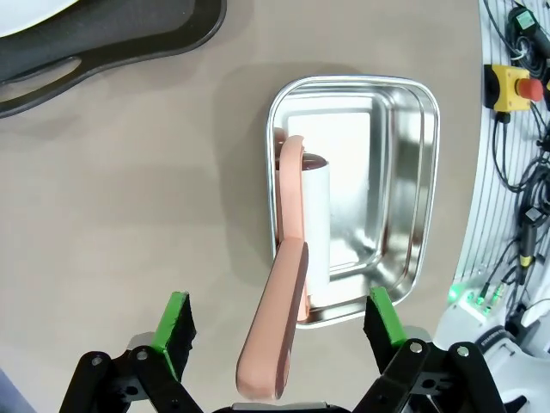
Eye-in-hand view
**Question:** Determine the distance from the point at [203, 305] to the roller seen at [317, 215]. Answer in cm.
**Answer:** approximately 14.1 cm

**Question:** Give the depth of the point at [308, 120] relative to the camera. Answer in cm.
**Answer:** approximately 23.3 cm

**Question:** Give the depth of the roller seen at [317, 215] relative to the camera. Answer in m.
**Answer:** approximately 0.209 m

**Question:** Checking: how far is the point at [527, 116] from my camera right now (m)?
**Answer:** approximately 0.474 m

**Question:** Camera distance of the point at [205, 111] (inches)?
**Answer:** approximately 8.4 in

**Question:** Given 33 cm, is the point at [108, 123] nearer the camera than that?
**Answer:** yes

